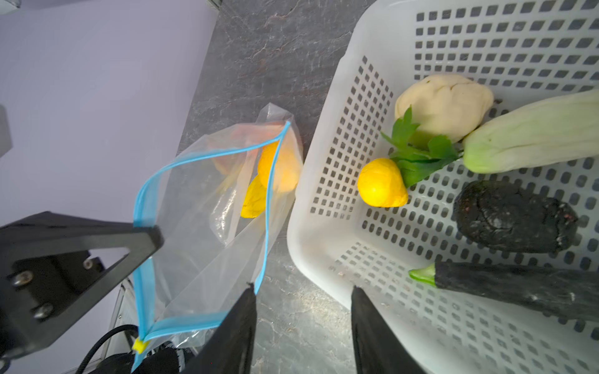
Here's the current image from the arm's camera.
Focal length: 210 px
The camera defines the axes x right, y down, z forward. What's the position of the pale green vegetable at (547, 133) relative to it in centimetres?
[19.9, -3.5, 17.1]
